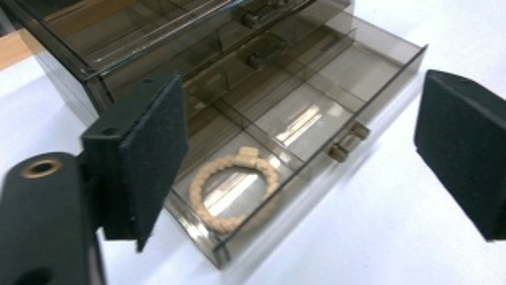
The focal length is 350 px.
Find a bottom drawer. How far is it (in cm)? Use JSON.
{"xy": [285, 101], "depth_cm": 29.2}
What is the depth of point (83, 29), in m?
0.27
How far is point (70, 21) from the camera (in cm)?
26.2
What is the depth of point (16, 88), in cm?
31.8
